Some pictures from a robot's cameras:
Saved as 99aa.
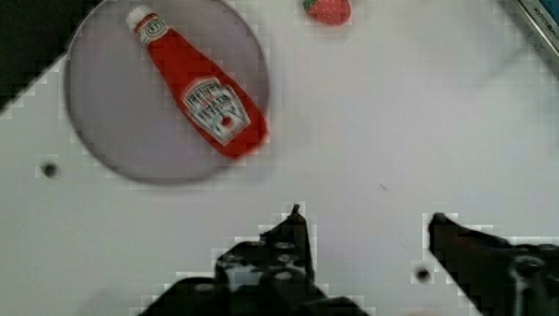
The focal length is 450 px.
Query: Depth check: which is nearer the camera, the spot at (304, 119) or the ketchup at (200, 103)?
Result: ketchup at (200, 103)
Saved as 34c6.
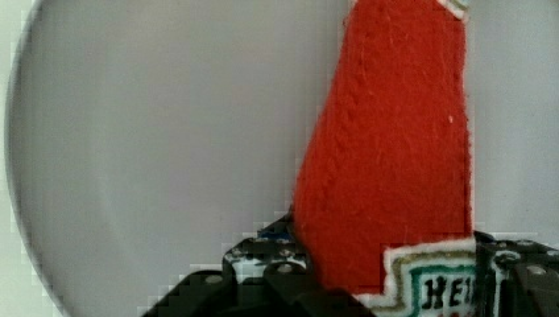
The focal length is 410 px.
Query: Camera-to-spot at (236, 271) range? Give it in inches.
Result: 4
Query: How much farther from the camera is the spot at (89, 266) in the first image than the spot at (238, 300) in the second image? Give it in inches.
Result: 17
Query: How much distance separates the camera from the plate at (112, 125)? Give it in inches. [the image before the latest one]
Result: 21
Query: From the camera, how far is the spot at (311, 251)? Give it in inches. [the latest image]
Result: 5
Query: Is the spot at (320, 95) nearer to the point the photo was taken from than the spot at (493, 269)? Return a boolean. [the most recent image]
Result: false
